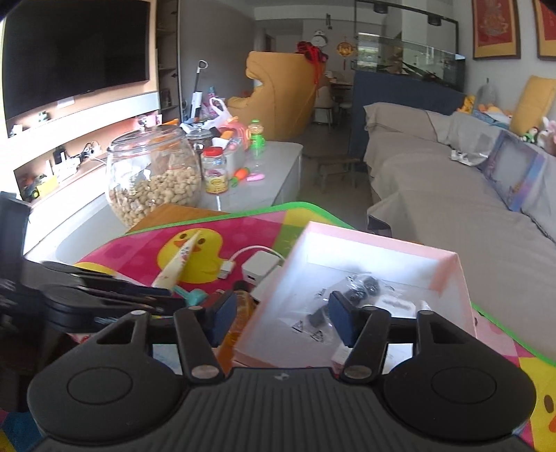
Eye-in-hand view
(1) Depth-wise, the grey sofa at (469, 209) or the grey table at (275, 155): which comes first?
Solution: the grey sofa
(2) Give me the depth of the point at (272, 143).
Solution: ~139.5 centimetres
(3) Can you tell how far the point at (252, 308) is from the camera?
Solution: ~26.9 centimetres
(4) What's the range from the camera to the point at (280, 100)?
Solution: ~178.0 centimetres
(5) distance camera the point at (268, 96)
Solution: ~174.7 centimetres
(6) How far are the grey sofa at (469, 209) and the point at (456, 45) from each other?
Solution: ~215.2 centimetres
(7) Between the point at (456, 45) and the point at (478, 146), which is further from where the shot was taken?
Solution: the point at (456, 45)
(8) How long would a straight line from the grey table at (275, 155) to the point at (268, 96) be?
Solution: ~86.5 centimetres
